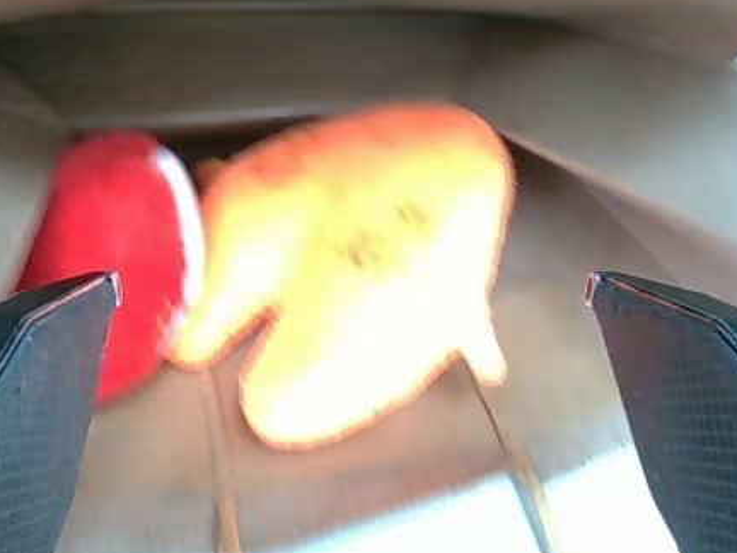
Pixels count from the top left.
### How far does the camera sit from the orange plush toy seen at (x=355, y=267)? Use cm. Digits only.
17.4

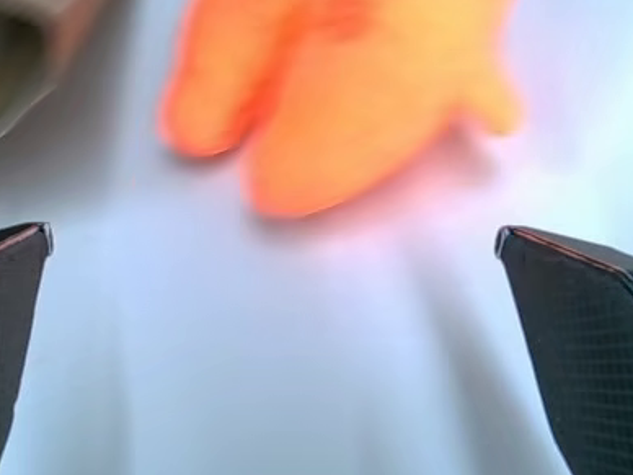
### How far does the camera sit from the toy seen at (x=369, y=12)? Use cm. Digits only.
15.4

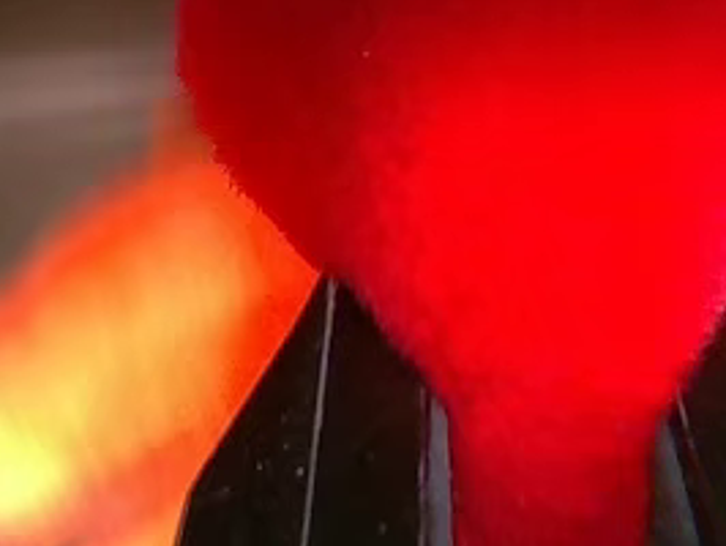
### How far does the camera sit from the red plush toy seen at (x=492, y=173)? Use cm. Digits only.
7.0

